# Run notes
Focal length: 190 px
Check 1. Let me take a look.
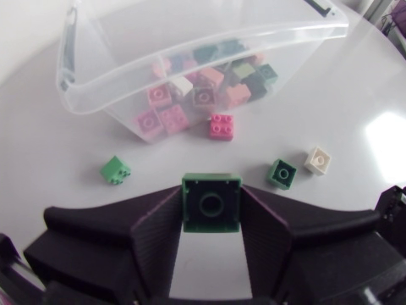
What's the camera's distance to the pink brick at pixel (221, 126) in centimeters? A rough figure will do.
26 cm.

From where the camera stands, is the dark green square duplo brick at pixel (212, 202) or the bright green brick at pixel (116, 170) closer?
The dark green square duplo brick.

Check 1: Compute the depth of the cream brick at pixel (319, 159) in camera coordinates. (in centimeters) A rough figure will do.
25 cm.

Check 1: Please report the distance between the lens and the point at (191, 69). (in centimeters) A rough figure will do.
11 cm.

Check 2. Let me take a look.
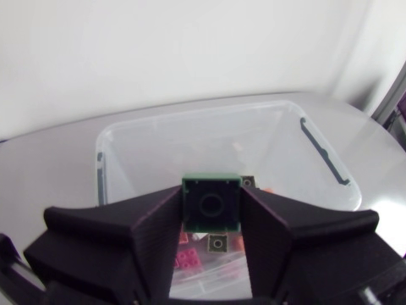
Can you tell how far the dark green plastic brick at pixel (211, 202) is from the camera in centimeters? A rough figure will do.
10 cm.

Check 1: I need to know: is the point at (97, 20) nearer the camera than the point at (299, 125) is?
Yep.

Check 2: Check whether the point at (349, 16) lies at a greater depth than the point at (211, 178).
Yep.

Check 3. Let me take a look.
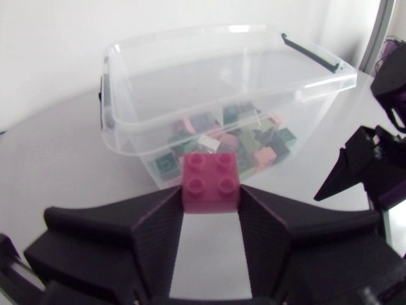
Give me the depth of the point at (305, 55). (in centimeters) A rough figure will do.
24 cm.

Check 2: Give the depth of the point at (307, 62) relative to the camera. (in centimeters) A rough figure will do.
54 cm.

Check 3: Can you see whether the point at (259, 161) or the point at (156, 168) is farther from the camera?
The point at (259, 161).

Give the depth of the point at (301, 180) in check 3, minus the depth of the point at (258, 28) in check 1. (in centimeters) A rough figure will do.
17 cm.

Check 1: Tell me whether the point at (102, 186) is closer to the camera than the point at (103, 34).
Nope.

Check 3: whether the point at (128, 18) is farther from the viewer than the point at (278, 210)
Yep.

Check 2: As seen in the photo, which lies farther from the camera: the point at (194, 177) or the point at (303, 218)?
The point at (194, 177).

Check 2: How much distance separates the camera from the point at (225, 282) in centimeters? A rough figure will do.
26 cm.

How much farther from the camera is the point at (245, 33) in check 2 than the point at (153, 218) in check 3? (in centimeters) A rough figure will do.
35 cm.

